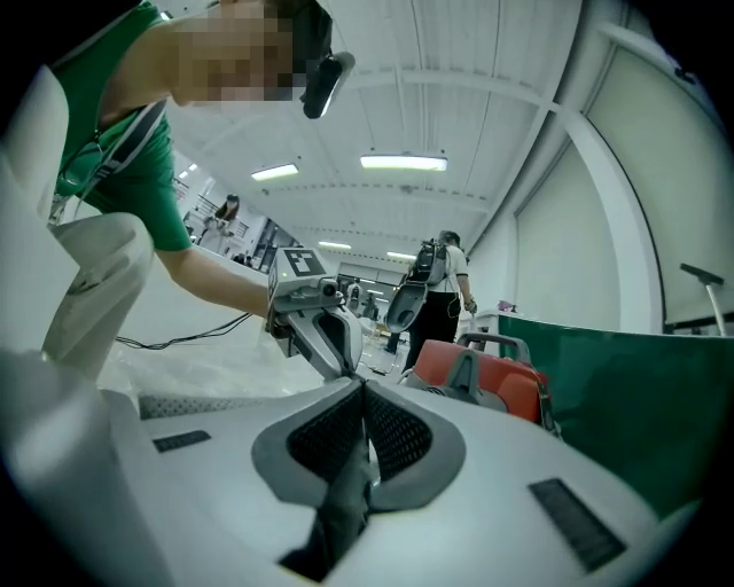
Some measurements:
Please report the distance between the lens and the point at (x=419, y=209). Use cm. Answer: From where the picture was taken, the point at (x=419, y=209) is about 336.8 centimetres away.
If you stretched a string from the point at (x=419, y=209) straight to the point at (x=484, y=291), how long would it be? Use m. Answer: The point at (x=484, y=291) lies at a distance from the point at (x=419, y=209) of about 2.119 metres.
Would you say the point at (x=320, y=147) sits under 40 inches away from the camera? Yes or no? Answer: No
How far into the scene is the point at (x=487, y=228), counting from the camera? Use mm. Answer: Along the camera's viewing axis, the point at (x=487, y=228) is 2998 millimetres out.
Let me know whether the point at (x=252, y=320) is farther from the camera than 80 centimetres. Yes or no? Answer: Yes
